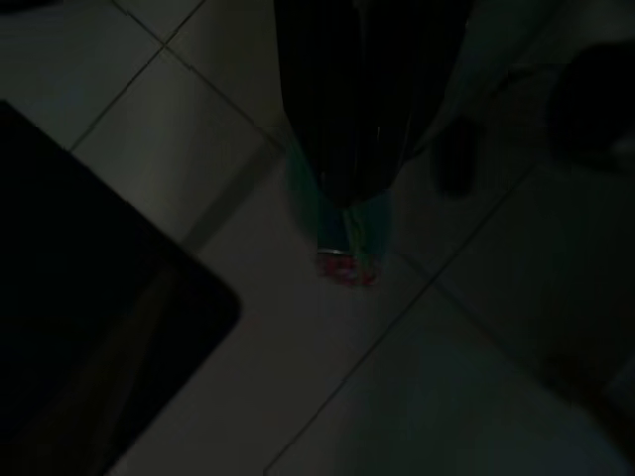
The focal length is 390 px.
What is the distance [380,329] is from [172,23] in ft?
2.032

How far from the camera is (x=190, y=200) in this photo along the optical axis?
659 millimetres

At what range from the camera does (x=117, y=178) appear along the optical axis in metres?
0.653

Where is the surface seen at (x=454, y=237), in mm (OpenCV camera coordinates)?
(234, -14, 666)

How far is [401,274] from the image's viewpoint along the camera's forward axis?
67.4 centimetres

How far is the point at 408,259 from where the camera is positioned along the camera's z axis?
67.1 centimetres

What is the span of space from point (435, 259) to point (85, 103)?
63.5 centimetres

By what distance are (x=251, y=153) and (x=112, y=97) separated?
0.802 feet

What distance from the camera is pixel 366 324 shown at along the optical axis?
686mm

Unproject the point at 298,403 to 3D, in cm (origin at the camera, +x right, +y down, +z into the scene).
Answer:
(-3.4, 28.3, 70.7)

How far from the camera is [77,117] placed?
0.642m

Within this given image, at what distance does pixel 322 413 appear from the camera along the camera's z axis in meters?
0.707

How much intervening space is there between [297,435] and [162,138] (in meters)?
0.572

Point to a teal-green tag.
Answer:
(342, 233)

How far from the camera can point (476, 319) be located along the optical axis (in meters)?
0.685
